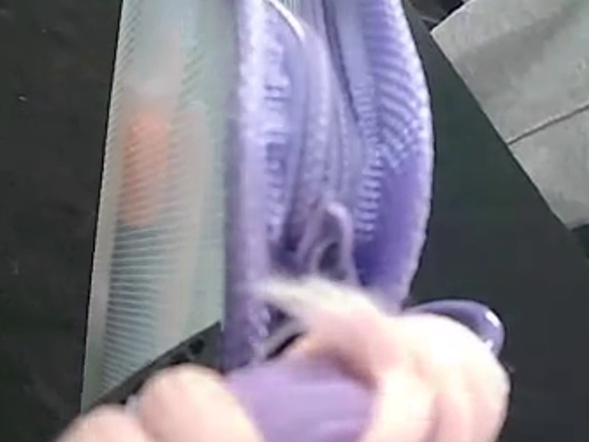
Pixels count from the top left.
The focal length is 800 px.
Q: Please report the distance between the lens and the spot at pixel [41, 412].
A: 10.8 in
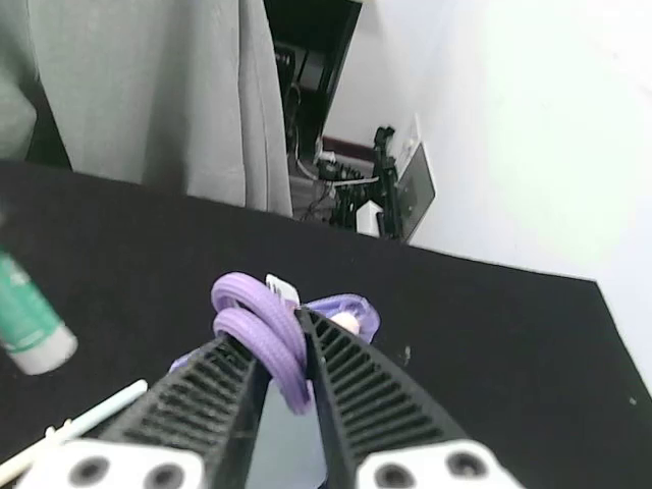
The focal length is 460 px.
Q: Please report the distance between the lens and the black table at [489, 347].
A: 20.6 in
